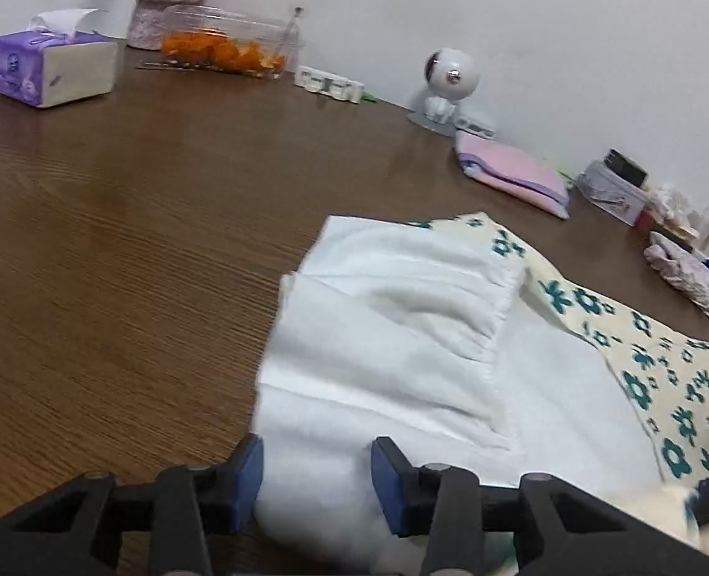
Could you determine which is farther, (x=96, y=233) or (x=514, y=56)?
(x=514, y=56)

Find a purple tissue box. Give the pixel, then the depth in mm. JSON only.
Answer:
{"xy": [53, 66], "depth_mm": 352}

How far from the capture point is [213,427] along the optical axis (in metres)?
0.181

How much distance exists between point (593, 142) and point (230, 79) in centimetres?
60.1

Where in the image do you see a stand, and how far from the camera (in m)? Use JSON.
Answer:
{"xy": [447, 79], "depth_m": 0.638}

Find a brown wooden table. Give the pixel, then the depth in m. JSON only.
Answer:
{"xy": [102, 262], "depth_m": 0.237}

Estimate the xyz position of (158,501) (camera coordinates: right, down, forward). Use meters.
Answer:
(-0.038, 0.041, 0.078)

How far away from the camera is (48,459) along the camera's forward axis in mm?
141

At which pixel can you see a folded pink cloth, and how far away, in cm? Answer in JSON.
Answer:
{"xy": [515, 172], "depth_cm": 54.4}

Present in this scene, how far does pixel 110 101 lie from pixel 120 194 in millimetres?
226

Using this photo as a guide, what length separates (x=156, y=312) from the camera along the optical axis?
0.726ft

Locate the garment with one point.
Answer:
(419, 342)

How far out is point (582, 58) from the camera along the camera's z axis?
64.4 centimetres

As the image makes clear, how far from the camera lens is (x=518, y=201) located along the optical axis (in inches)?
21.36

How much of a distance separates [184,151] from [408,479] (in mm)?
367

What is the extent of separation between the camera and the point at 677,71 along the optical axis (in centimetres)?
58.5

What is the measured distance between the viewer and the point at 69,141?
34.2 centimetres

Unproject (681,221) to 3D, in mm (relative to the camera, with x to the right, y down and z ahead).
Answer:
(558, -125, 644)

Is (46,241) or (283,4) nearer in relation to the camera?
(46,241)

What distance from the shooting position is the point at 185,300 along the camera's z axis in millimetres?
235

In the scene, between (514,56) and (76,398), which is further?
(514,56)

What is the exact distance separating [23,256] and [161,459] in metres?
0.156
